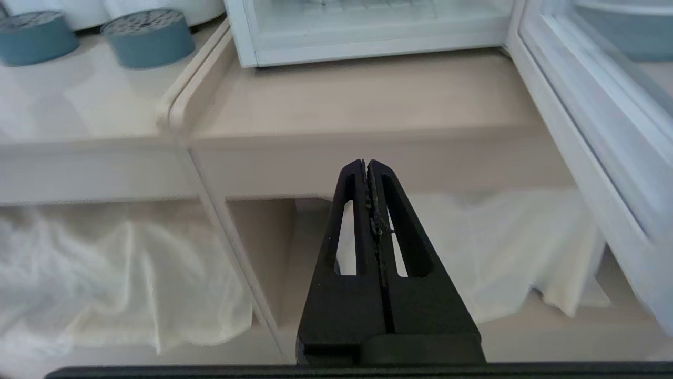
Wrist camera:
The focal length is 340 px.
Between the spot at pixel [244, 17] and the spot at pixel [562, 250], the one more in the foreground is the spot at pixel [244, 17].
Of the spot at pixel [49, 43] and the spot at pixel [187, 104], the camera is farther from the spot at pixel [49, 43].
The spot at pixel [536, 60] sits 34.6 centimeters from the camera.
